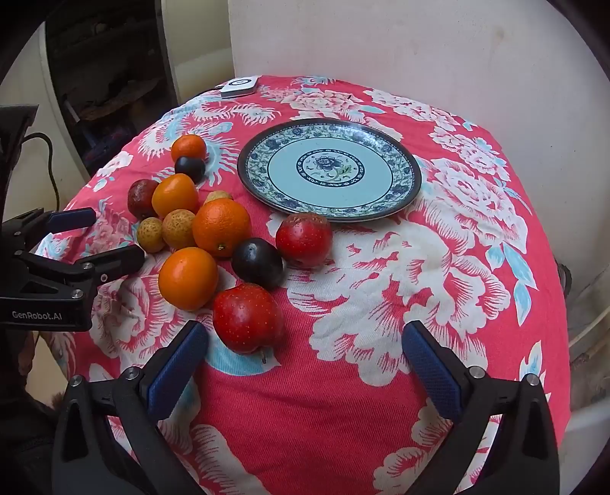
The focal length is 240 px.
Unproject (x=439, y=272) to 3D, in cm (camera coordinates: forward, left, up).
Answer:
(13.2, -8.5, -1.0)

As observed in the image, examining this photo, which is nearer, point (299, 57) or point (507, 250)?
point (507, 250)

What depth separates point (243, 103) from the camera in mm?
290

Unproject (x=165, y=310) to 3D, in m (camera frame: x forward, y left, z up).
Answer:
(0.115, 0.081, -0.031)

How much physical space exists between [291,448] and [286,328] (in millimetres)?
61

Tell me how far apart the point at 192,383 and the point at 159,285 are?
0.05 meters

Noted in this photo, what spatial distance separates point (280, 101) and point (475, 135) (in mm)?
330

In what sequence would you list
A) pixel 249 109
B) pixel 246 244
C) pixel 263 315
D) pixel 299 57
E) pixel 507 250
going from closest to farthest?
1. pixel 263 315
2. pixel 246 244
3. pixel 507 250
4. pixel 249 109
5. pixel 299 57

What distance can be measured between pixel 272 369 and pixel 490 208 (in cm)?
22.9

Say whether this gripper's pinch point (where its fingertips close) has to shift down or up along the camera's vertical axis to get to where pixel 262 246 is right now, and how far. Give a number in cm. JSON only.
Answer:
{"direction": "up", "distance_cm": 4.1}

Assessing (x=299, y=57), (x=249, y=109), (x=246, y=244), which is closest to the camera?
(x=246, y=244)

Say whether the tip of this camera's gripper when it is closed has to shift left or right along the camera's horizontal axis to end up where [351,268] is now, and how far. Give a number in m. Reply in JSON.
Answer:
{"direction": "right", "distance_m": 0.026}

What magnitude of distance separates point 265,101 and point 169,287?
0.31m

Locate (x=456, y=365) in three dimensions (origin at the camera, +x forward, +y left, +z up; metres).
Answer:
(0.066, -0.055, -0.040)

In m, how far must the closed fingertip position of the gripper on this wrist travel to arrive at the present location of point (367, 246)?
0.06

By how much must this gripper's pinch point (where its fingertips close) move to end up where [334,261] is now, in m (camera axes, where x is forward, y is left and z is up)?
(0.008, -0.016, 0.034)

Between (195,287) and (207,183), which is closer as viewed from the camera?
(195,287)

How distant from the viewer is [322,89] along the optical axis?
33.0cm

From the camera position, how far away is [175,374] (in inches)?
2.81

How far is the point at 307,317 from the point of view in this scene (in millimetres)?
117

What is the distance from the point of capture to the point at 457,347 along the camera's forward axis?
10.5cm

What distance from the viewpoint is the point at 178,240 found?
0.13 meters

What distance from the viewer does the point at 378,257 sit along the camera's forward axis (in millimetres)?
139

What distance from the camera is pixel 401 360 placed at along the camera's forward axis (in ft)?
0.34

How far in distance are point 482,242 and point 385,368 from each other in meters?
0.13

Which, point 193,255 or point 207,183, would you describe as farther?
point 207,183

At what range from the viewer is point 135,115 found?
5.420 feet
